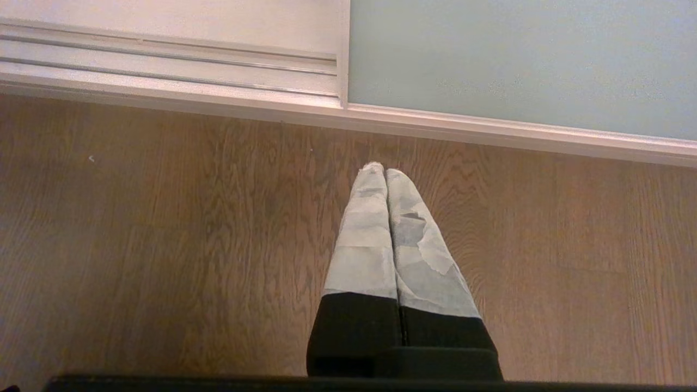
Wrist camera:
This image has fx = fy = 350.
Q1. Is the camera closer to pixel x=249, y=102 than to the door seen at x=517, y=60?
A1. no

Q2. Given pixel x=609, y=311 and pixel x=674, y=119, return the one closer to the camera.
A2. pixel x=674, y=119

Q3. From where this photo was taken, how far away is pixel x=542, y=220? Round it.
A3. 27 inches

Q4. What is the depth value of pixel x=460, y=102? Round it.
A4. 22 inches

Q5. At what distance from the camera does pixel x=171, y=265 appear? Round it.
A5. 25 inches

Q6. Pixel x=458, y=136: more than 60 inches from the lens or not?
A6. no

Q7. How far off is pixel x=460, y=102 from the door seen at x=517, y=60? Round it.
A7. 5 inches

